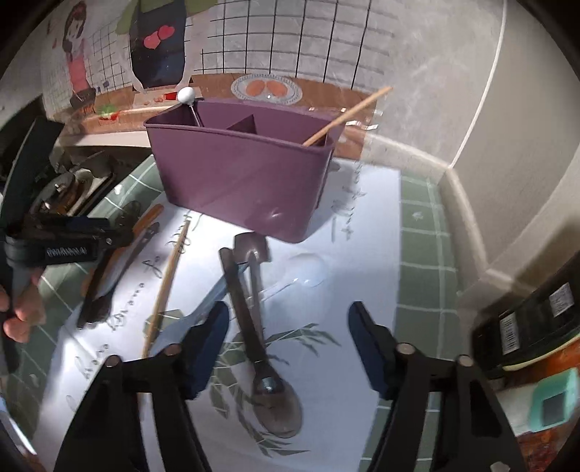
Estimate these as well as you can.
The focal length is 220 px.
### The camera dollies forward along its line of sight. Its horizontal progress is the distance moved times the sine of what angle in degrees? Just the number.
39

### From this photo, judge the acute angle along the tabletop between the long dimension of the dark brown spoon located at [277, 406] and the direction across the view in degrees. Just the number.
74

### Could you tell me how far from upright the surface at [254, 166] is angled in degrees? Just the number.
1

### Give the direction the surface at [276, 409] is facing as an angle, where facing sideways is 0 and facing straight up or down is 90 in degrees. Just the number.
88

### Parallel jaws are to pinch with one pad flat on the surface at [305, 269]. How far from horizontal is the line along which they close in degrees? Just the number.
89

